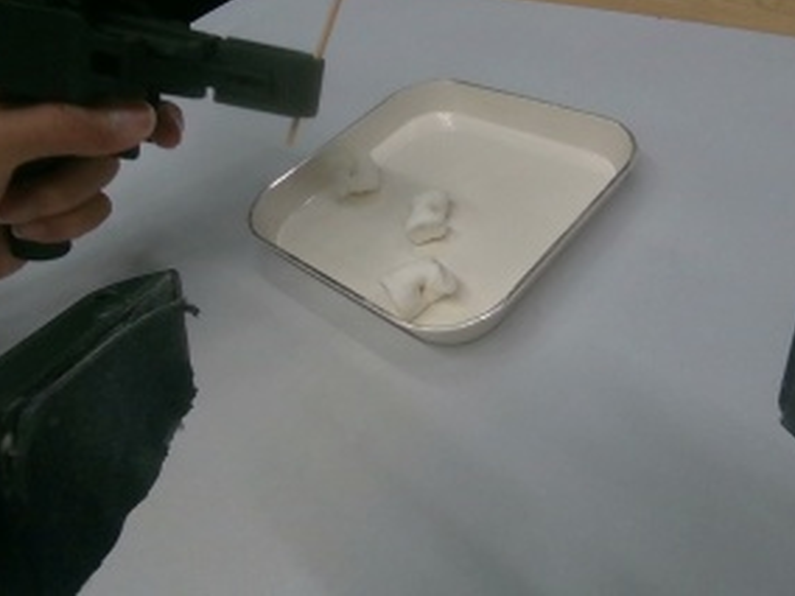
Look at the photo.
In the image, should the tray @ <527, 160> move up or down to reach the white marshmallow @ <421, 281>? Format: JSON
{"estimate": "down"}
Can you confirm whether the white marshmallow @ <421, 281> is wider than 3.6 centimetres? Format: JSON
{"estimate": false}
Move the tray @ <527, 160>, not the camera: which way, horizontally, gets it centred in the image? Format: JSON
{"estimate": "left"}
